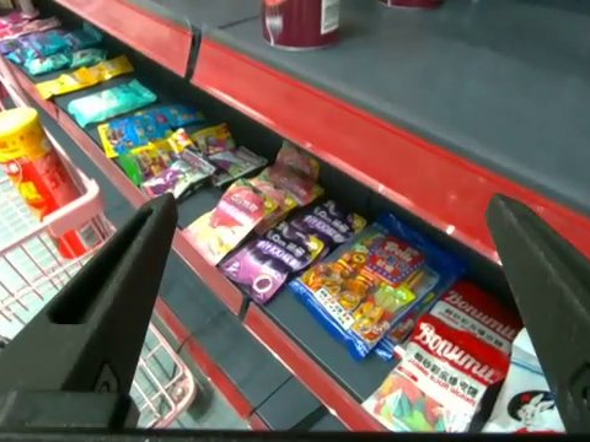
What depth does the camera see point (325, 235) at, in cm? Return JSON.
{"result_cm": 72.3}
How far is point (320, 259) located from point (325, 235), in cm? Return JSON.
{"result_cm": 5.1}
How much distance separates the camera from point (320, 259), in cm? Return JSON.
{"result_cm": 69.5}
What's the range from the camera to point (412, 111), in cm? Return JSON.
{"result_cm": 24.6}
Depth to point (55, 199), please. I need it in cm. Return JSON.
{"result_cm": 52.2}
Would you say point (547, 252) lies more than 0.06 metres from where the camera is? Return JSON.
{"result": true}
